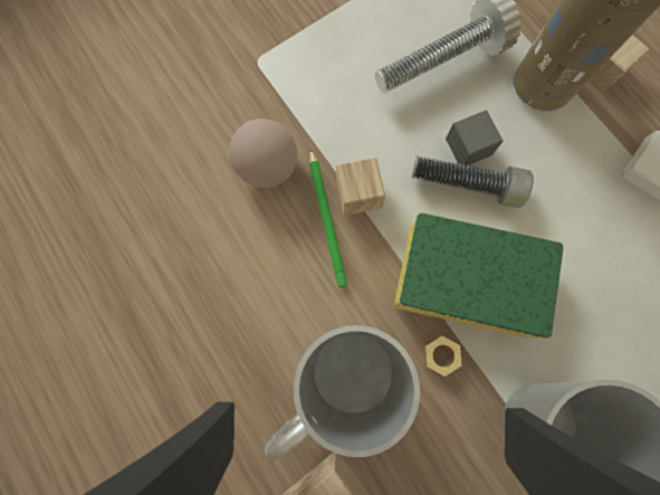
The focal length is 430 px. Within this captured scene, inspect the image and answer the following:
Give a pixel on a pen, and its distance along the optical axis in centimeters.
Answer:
(327, 222), 35.0 centimeters

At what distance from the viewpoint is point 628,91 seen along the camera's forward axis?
1.224 feet

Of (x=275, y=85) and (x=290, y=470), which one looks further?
(x=275, y=85)

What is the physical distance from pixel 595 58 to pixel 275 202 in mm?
258

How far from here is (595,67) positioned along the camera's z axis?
0.310 meters

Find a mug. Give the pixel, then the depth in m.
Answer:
(351,394), 0.325 m

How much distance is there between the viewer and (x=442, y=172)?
0.339 metres

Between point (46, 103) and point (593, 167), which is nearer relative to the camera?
point (593, 167)

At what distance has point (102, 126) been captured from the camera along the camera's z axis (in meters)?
0.384

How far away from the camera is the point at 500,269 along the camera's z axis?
0.305 m

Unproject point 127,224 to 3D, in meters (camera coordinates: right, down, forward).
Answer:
(-0.171, -0.020, 0.365)

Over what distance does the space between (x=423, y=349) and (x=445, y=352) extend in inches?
0.70

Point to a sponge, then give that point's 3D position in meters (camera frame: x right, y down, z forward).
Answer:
(480, 276), at (0.108, 0.021, 0.304)

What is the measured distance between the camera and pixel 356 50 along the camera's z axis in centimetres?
39.0

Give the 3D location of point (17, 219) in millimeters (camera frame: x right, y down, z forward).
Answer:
(-267, -24, 369)

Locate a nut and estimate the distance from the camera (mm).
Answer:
[453, 355], 322 mm

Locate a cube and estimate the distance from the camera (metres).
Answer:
(360, 186), 0.329 metres

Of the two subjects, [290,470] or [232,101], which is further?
[232,101]

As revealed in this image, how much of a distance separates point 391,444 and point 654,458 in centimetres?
16.2

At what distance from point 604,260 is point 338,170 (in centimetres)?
22.6

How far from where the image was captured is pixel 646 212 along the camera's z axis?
34.9 centimetres

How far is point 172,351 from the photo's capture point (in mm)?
341

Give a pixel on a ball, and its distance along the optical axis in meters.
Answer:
(262,153), 0.318 meters
